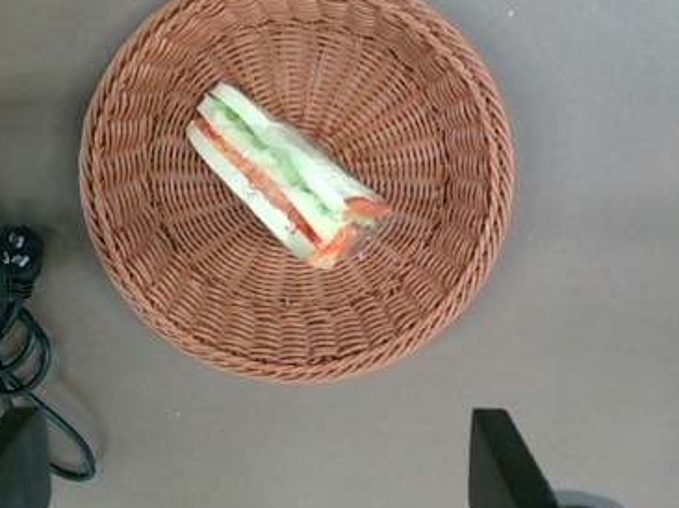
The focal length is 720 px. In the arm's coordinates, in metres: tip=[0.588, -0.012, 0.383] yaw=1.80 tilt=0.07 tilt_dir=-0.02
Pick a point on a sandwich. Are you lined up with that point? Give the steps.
Sandwich: pixel (282, 175)
Spot straight below the gripper: (303, 169)
Gap right in the picture ≈ -0.012 m
Gap up in the picture ≈ -0.004 m
Picture right, in the arm's axes = (cos(yaw), sin(yaw)) = (cos(1.80), sin(1.80)) = (-0.227, 0.974)
Picture up, in the arm's axes = (-sin(yaw), cos(yaw)) = (-0.974, -0.227)
Move = gap right * picture right + gap up * picture up = -0.012 * (-0.227, 0.974) + (-0.004) * (-0.974, -0.227) = (0.007, -0.011) m
Target = tip + move = (0.588, -0.012) + (0.007, -0.011) = (0.595, -0.023) m
Length of the move = sqrt(0.007^2 + (-0.011)^2) = 0.013 m
Lined up (within 0.02 m)? 0.013 < 0.02, so yes
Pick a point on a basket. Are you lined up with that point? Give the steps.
Basket: pixel (145, 253)
Spot straight below the gripper: (303, 169)
Gap right in the picture ≈ -0.117 m
Gap up in the picture ≈ -0.076 m
Picture right, in the arm's axes = (cos(yaw), sin(yaw)) = (cos(1.80), sin(1.80)) = (-0.227, 0.974)
Picture up, in the arm's axes = (-sin(yaw), cos(yaw)) = (-0.974, -0.227)
Move = gap right * picture right + gap up * picture up = -0.117 * (-0.227, 0.974) + (-0.076) * (-0.974, -0.227) = (0.101, -0.097) m
Target = tip + move = (0.588, -0.012) + (0.101, -0.097) = (0.689, -0.109) m
Length of the move = sqrt(0.101^2 + (-0.097)^2) = 0.140 m
Lined up (within 0.02 m)? 0.140 >= 0.02, so no
